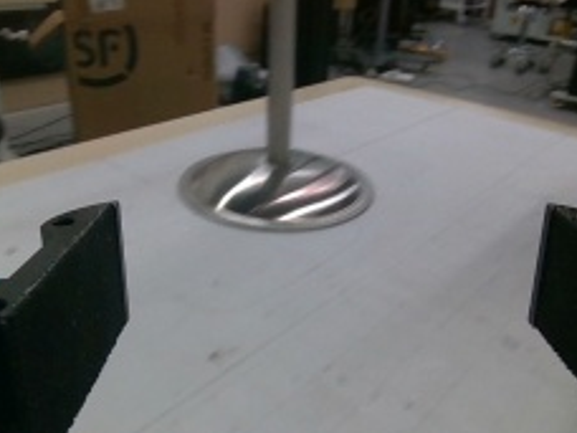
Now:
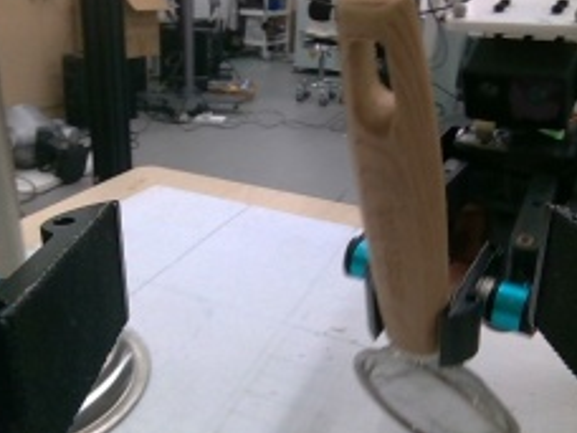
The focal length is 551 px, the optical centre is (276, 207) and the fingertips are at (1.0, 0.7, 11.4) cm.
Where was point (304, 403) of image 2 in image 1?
[512, 236]
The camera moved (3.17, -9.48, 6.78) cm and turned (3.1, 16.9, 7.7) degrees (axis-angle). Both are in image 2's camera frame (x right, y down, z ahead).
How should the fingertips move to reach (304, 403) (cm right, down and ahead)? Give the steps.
Same point in image 1: (512, 236)
Lens distortion: small
Without the rotation = (512, 236) rotated by (-3.1, -16.9, -7.7) degrees = (341, 244)
Disparity in y = 244 − 403 = -159 px
Pixels from centre = 244 − 207 = 37 px
Depth = (focal length × move down − pixels from centre × move ahead) ÷ disparity = (551 × (-9.48) − 37 × 6.78) ÷ (-159) = (-5223.48 − 250.86) ÷ (-159) = -5474.34 ÷ (-159) = 34.4 cm
Right of the camera = (x − centre x) × depth ÷ focal length = (304 − 276) × 34.4 ÷ 551 = 1.7 cm
Down from the camera = (y − centre y) × depth ÷ focal length = (403 − 207) × 34.4 ÷ 551 = 12.2 cm
From the fingertips = (right, down, depth) − fingertips = (1.7, 12.2, 34.4) − (1.0, 0.7, 11.4) = (0.7, 11.5, 23.0) cm
Between the fingers? no
